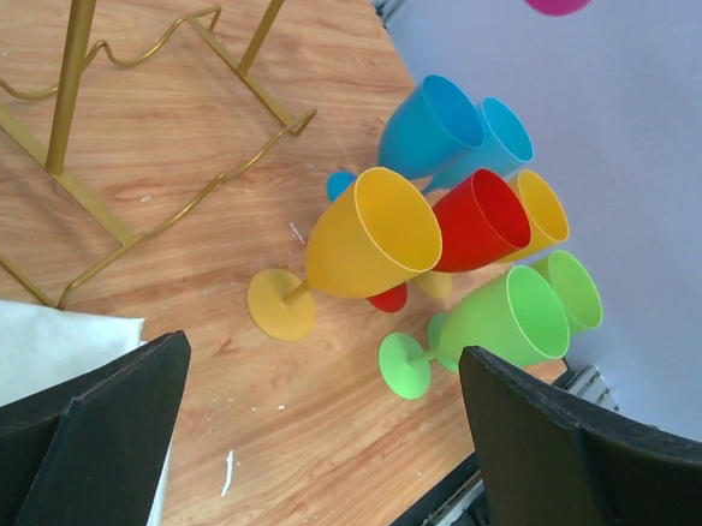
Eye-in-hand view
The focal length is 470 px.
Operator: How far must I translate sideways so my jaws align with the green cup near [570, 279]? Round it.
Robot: Right: 24 cm.
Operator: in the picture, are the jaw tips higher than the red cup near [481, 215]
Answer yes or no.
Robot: No.
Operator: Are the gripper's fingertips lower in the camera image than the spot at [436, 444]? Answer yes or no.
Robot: No.
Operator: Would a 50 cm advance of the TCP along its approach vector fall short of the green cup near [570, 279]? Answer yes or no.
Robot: No.
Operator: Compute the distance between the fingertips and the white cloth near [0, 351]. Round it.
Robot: 25 cm.
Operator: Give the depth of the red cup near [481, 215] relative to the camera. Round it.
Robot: 40 cm.
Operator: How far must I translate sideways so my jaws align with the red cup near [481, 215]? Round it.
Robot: Right: 13 cm.
